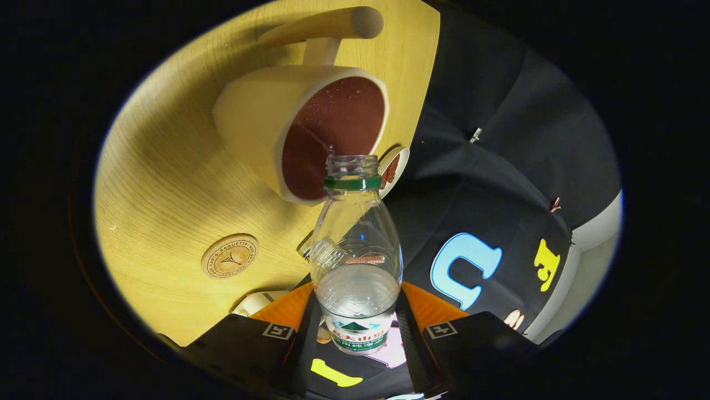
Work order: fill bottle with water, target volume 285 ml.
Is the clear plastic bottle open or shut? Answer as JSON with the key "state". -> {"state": "open"}
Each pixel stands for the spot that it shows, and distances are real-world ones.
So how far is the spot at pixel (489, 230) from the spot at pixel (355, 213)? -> 0.824 metres
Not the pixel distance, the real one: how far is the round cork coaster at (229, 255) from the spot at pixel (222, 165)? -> 0.145 metres
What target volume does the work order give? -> The work order gives a target volume of 285 ml.
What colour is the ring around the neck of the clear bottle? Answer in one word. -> Green
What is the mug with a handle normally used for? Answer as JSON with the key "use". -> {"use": "holding drinks"}
